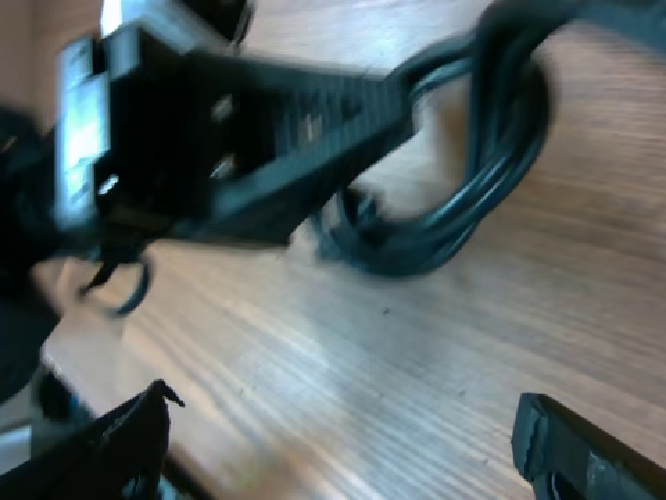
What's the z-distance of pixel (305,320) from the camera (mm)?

Its depth is about 348 millimetres.

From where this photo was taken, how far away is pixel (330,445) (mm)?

Close to 341 millimetres.

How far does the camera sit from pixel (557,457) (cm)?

It's about 7.7 centimetres away.

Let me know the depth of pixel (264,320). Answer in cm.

38.0 centimetres from the camera.

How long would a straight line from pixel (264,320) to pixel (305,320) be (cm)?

Estimated: 5.0 centimetres.

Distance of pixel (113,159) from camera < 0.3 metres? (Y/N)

Y

